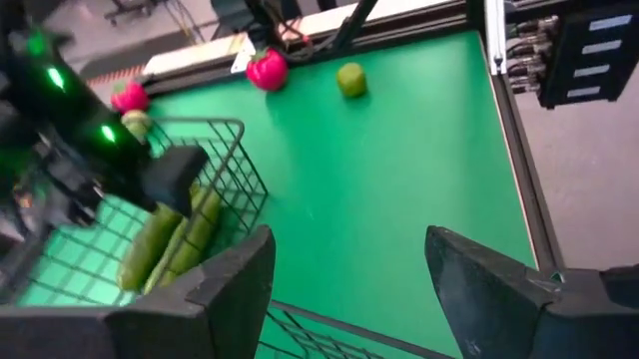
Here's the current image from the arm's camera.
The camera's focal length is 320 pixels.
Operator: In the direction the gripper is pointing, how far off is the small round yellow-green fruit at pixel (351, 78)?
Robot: 407 millimeters
